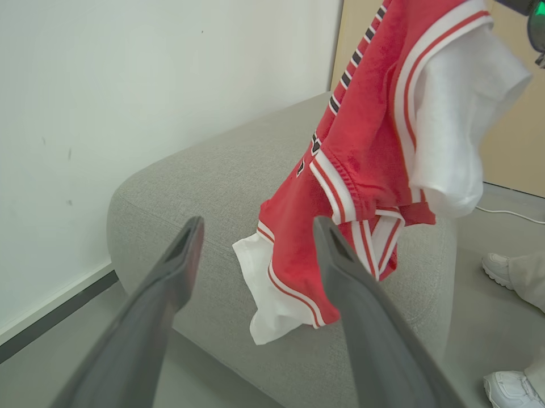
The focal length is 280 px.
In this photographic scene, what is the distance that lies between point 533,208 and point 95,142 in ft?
5.60

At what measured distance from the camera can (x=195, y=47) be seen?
679 mm

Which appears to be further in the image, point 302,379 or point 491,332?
point 491,332

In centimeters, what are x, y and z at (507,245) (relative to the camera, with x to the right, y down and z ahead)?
(84.6, 15.0, 99.3)

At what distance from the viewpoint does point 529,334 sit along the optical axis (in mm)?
669

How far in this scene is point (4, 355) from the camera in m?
0.47

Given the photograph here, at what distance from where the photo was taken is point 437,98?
0.615 ft

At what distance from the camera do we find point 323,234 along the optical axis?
10.6 cm

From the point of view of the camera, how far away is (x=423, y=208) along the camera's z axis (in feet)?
0.78

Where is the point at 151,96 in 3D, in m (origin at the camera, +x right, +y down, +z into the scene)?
(-0.275, -0.245, 0.617)

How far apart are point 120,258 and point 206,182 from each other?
0.678 ft

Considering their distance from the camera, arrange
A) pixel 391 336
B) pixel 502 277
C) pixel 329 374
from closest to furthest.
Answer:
pixel 391 336
pixel 329 374
pixel 502 277

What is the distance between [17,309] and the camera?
0.48 metres

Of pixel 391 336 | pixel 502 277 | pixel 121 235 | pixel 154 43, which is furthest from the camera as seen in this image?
pixel 502 277

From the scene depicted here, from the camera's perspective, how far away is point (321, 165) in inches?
8.77

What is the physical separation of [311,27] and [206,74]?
0.65 m

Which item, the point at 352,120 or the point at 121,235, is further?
the point at 121,235

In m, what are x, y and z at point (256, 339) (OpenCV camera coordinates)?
(-0.018, 0.162, 0.317)

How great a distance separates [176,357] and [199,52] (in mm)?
718

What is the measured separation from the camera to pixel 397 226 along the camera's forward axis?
246mm

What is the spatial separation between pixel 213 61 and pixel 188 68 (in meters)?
0.09

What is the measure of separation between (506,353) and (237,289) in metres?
0.68

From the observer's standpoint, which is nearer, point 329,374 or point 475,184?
point 475,184
